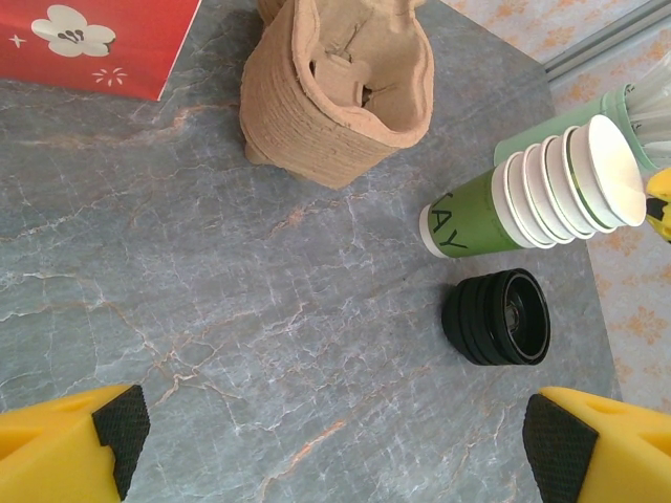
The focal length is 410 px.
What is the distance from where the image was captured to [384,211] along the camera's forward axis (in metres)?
0.405

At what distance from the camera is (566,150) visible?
0.297 metres

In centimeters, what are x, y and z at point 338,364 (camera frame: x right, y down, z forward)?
(0.6, 9.0, 33.3)

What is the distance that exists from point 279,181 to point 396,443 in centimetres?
24.3

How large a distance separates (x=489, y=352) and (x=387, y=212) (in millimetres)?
164

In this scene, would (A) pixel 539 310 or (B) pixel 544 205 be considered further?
(A) pixel 539 310

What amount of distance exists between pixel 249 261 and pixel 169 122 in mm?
115

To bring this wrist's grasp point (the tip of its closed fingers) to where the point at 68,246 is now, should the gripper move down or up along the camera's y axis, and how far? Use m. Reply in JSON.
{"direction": "up", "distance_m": 0.038}

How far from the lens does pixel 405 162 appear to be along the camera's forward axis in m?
0.441

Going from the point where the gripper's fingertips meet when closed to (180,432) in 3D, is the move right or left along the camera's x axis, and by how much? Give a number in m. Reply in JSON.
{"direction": "left", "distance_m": 0.094}

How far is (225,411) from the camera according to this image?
27.2 cm

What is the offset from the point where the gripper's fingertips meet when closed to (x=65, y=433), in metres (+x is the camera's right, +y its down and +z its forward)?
(-0.045, -0.005, -0.025)

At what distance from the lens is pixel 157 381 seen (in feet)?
0.827

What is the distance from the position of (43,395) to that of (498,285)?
13.76 inches

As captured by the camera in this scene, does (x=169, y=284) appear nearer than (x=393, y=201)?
Yes

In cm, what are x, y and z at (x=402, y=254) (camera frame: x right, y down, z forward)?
(7.0, 0.2, 40.6)

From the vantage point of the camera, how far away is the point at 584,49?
723 millimetres

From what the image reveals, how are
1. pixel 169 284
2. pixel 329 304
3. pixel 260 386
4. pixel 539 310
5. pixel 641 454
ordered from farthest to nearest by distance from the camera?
pixel 539 310 > pixel 329 304 > pixel 260 386 > pixel 169 284 > pixel 641 454

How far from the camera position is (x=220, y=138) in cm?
31.6

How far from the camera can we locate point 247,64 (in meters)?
0.285

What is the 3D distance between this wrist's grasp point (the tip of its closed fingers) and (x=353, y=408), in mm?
256

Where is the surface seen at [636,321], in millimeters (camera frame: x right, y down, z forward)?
(498, 112, 664)

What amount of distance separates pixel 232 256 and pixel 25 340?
13.0cm

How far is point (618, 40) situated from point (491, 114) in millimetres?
320

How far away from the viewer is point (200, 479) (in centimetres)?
25.4

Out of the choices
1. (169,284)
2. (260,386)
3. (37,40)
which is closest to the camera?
(37,40)

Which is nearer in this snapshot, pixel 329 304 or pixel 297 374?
pixel 297 374
